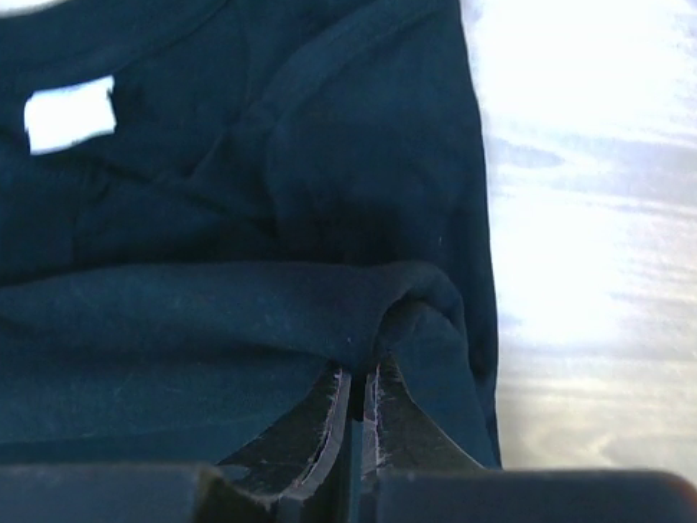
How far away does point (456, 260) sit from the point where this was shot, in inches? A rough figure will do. 9 in
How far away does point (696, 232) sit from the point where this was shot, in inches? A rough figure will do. 9 in
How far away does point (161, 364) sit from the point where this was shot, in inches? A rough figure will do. 7 in
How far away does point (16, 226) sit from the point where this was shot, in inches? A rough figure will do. 9 in
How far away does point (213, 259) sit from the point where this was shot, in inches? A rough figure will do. 9 in
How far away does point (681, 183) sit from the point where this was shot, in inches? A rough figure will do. 9 in
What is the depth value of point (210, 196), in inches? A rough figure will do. 9 in
